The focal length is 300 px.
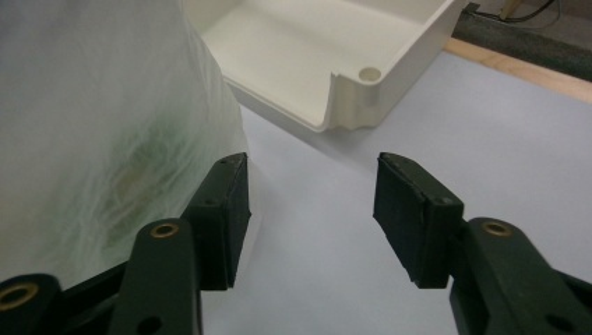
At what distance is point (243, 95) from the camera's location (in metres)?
0.341

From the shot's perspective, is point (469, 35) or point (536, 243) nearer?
point (536, 243)

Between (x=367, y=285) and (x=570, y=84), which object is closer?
(x=367, y=285)

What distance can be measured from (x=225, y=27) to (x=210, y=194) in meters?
0.400

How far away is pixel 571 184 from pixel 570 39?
4.521 ft

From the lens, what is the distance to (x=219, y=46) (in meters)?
0.396

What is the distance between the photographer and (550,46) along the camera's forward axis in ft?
3.861

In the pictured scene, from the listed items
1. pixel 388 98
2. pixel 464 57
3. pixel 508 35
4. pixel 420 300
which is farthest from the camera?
pixel 508 35

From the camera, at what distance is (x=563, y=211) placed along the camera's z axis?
0.219 metres

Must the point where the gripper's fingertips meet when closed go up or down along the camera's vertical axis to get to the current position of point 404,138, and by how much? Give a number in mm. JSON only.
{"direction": "up", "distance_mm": 32}

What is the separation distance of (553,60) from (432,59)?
122.0 cm

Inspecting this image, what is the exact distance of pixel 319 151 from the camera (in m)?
0.284

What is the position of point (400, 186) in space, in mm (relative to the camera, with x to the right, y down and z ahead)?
(30, 6, 87)

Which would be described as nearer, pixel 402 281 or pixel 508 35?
pixel 402 281

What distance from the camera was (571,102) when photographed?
26.6 centimetres

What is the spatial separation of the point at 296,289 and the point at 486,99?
242 mm

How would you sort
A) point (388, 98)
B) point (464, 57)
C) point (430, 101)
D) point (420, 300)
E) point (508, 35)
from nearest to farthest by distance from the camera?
point (420, 300) < point (388, 98) < point (430, 101) < point (464, 57) < point (508, 35)

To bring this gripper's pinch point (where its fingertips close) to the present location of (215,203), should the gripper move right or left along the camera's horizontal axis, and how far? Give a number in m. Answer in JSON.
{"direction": "left", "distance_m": 0.028}

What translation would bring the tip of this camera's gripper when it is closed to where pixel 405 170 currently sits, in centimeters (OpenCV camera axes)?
(2.4, -0.5, -2.3)

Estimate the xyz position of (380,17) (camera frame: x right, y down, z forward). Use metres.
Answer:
(0.103, -0.182, 0.367)

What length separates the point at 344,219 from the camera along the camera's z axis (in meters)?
0.246

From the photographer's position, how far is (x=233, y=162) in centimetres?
10.0

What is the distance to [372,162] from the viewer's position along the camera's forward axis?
10.56 inches

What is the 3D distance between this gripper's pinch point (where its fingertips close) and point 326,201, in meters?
0.147

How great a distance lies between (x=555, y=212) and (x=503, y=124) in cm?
8.4

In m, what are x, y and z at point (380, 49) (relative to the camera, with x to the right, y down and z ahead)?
(0.095, -0.132, 0.338)

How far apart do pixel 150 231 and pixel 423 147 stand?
24.8 cm
